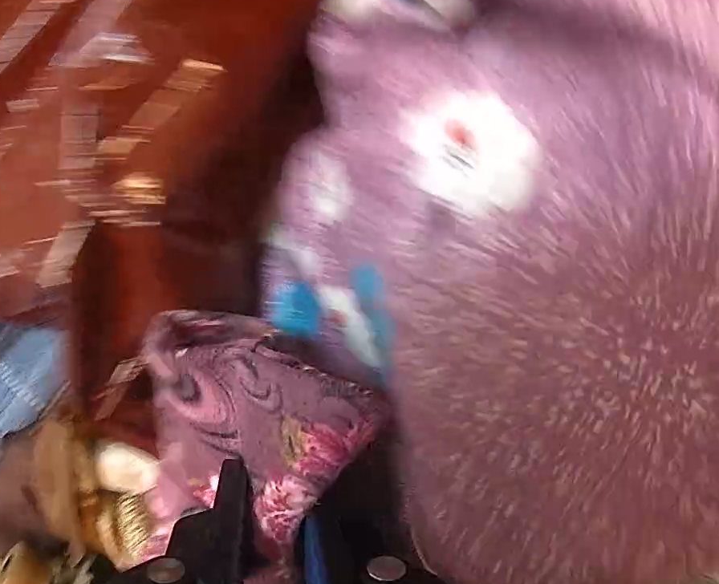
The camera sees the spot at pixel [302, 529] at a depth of 87 mm.
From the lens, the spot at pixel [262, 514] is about 91 mm away.
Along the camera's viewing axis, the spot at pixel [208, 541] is 76 mm out.
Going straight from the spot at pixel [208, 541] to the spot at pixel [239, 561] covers 7 mm.
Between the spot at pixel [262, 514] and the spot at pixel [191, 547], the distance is 20 mm.
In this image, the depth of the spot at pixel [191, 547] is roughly 73 mm.
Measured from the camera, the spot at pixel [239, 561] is 73 mm away.
